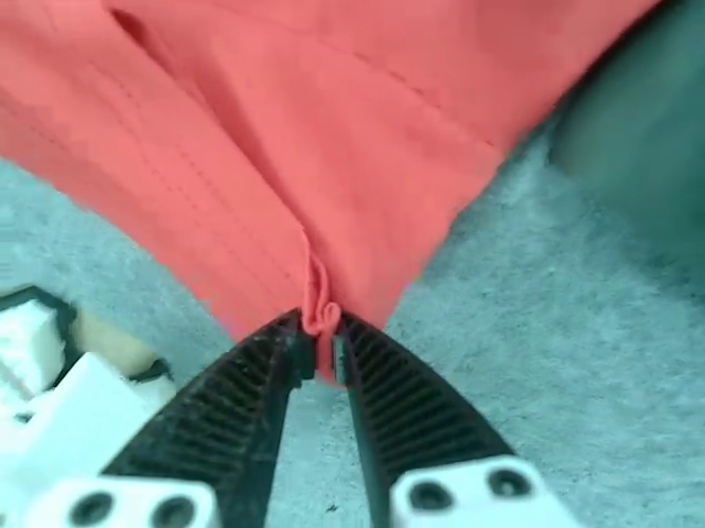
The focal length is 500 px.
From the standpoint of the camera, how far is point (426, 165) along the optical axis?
0.468 feet

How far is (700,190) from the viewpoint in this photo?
0.386ft

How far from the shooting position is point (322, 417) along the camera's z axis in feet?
0.654

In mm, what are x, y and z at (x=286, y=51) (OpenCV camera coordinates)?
(-16, -55, 134)

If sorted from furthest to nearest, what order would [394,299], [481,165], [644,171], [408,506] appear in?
[394,299]
[481,165]
[644,171]
[408,506]

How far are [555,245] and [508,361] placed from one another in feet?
0.154

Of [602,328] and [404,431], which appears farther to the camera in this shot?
[602,328]

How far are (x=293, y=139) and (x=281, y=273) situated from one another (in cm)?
4.2

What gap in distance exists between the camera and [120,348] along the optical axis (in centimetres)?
19.1

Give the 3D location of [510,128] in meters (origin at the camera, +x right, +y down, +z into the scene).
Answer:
(0.044, -0.034, 0.133)

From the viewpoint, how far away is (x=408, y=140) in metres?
0.141

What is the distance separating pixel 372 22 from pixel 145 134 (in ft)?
0.236

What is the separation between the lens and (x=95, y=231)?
0.168 metres

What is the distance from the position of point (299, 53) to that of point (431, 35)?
0.114 ft

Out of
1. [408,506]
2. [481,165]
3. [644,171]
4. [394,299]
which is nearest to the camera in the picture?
[408,506]

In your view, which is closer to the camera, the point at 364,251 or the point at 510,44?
the point at 510,44

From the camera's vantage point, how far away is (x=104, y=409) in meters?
0.163

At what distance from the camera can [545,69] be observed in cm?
12.2

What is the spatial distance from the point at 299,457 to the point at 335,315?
102mm

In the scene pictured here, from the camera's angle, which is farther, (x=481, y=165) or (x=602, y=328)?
(x=602, y=328)

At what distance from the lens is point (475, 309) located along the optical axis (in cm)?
16.9

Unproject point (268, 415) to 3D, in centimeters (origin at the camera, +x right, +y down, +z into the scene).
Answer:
(-1.5, 3.1, 9.8)

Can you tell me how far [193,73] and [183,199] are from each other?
0.037m
